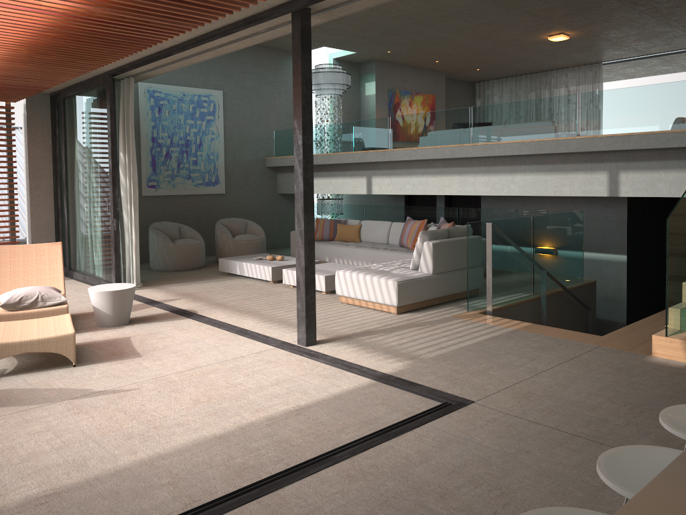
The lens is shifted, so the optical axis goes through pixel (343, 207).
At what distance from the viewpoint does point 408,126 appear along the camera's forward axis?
9.85 m

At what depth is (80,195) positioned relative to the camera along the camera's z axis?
8.88 meters

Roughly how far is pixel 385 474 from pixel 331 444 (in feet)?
1.54

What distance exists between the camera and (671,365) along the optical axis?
455 centimetres

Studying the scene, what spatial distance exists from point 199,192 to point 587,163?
7090mm

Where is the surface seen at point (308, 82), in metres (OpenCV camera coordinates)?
(-0.30, -1.08, 5.14)

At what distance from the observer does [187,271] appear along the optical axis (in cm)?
970

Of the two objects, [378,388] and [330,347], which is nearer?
[378,388]

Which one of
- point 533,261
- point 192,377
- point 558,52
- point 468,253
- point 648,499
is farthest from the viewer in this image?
point 558,52

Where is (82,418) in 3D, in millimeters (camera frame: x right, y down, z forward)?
(-1647, 1326, 3736)

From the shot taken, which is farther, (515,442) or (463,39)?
(463,39)

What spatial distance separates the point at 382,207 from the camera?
1121cm

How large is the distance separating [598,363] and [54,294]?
4999 millimetres

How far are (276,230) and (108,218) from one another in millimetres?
5047

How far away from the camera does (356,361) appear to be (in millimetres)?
4768

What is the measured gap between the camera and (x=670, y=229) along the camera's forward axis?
4.70 m

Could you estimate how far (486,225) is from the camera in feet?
21.0

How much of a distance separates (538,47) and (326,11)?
9157 millimetres

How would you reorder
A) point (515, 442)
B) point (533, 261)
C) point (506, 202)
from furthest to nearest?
point (506, 202) > point (533, 261) > point (515, 442)

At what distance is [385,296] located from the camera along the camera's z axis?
6.42 meters

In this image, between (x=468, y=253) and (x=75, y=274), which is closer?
(x=468, y=253)

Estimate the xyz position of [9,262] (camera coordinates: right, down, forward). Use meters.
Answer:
(-3.60, 0.59, 6.39)

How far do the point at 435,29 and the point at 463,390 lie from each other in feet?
28.3
